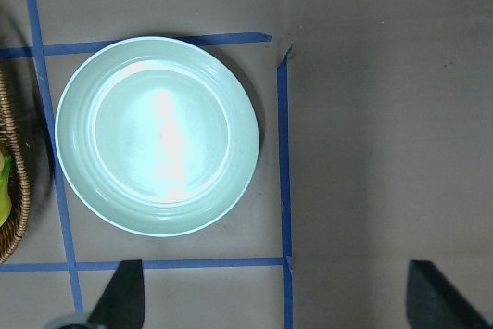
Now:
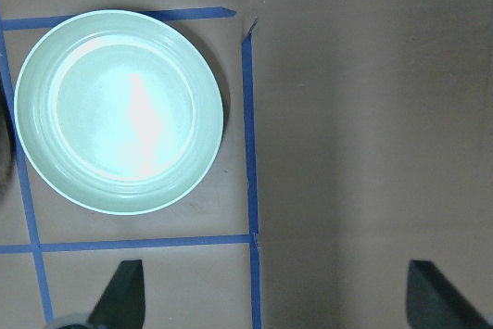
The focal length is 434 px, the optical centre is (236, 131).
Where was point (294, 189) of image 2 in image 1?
[328, 212]
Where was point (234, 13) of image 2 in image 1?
[270, 38]
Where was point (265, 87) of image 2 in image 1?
[300, 111]
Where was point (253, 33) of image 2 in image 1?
[289, 58]
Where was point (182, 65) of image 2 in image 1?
[218, 89]
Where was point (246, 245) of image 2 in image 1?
[280, 267]
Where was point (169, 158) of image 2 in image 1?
[203, 181]
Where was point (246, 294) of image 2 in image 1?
[278, 316]
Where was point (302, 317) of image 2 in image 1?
out of view
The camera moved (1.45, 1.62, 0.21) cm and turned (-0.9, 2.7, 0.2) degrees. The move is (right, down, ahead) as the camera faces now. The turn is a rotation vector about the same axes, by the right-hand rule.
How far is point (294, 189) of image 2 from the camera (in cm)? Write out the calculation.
Same point in image 1: (328, 212)
Lens distortion: small
Corrected for the turn = (328, 212) rotated by (0.9, -2.7, -0.2) degrees = (307, 204)
Disparity in y = 204 - 189 = 15 px
Pixels from centre = 204 - 131 = 73 px
Depth = (focal length × move down - pixels from centre × move ahead) / disparity = (434 × 1.62 - 73 × 0.21) / 15 = (703.08 - 15.33) / 15 = 687.75 / 15 = 45.9 cm
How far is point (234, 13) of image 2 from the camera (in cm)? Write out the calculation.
Same point in image 1: (270, 38)
Lens distortion: small
Corrected for the turn = (270, 38) rotated by (0.9, -2.7, -0.2) degrees = (249, 31)
Disparity in y = 31 - 13 = 18 px
Pixels from centre = 31 - 131 = -100 px
Depth = (focal length × move down - pixels from centre × move ahead) / disparity = (434 × 1.62 - (-100) × 0.21) / 18 = (703.08 - (-21)) / 18 = 724.08 / 18 = 40.2 cm
